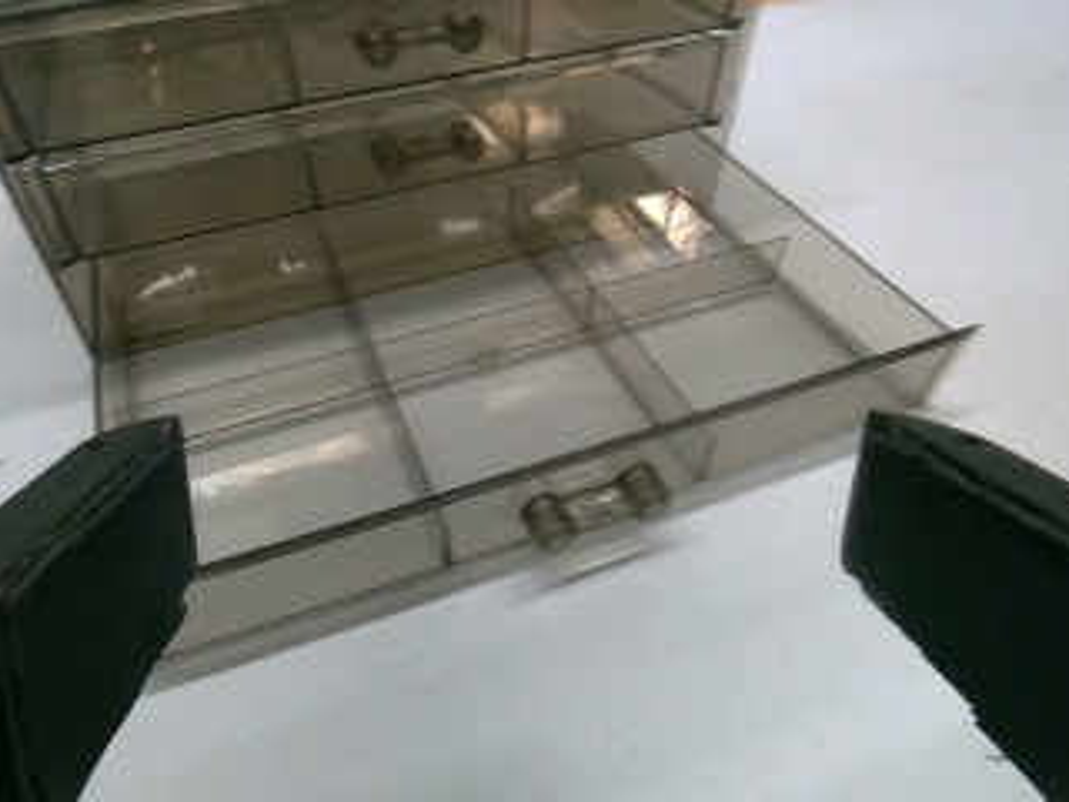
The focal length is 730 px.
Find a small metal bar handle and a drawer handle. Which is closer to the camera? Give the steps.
Small metal bar handle: pixel (382, 41), depth: about 19.8 cm
Drawer handle: pixel (559, 516), depth: about 16.7 cm
Comparison: 16.7 < 19.8
Answer: drawer handle
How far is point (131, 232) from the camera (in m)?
0.21
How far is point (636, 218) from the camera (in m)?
0.28
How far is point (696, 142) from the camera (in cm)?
26.2
